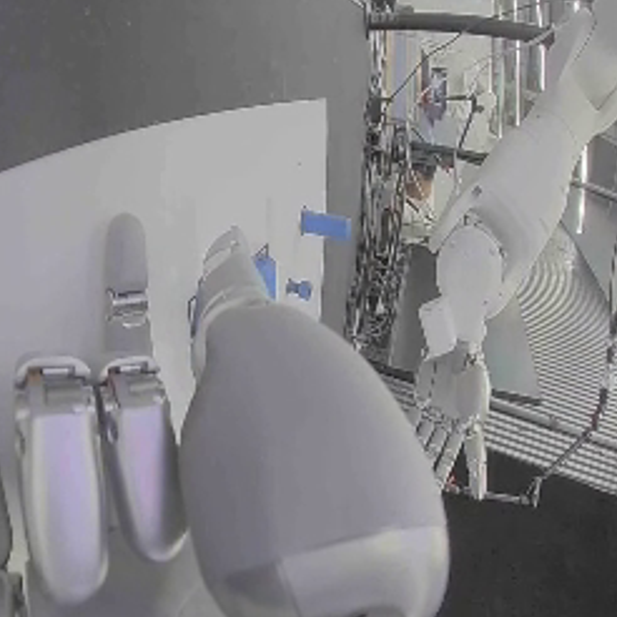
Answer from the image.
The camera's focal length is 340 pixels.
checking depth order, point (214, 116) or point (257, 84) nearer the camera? Point (214, 116)
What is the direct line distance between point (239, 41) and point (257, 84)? 1.2 inches
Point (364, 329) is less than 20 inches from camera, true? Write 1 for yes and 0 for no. 0
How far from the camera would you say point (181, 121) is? 5.6 inches
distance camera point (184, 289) 6.2 inches
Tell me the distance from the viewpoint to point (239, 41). 7.2 inches
